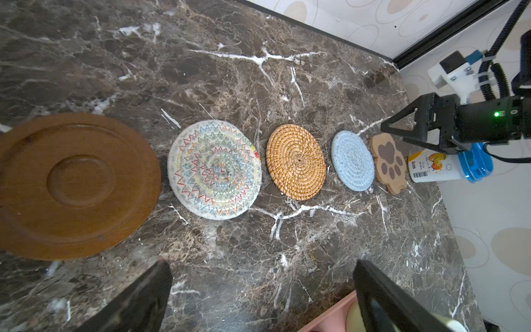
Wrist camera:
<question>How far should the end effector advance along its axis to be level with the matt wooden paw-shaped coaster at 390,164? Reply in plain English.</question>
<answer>Approx. 28.4 centimeters.</answer>
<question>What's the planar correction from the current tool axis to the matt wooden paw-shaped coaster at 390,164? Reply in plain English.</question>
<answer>The alignment correction needed for the matt wooden paw-shaped coaster at 390,164 in the gripper's frame is 26.9 centimeters to the right and 8.2 centimeters down.</answer>
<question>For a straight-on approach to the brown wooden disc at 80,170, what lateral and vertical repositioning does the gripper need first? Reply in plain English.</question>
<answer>Roughly 14.7 centimeters to the left and 1.8 centimeters up.</answer>
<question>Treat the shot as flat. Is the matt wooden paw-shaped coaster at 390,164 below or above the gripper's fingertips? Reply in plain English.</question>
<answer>The matt wooden paw-shaped coaster at 390,164 appears above the gripper's fingertips in the shot.</answer>
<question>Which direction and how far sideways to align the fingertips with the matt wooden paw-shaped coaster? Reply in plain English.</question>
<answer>26.9 centimeters to the right.</answer>
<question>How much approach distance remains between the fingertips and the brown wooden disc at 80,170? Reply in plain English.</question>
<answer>Roughly 7.4 centimeters.</answer>
